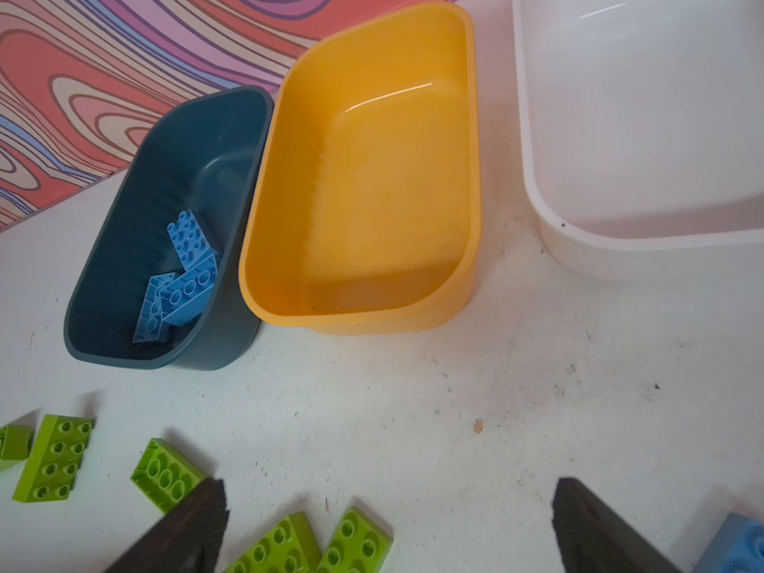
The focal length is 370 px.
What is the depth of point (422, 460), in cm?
22.8
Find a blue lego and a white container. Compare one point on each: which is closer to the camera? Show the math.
Blue lego: pixel (152, 330), depth: about 33.7 cm
White container: pixel (723, 91), depth: about 24.0 cm
Comparison: 24.0 < 33.7
Closer: white container
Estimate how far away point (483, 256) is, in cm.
26.1
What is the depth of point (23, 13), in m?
0.377
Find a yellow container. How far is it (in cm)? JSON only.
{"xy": [363, 232], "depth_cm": 30.3}
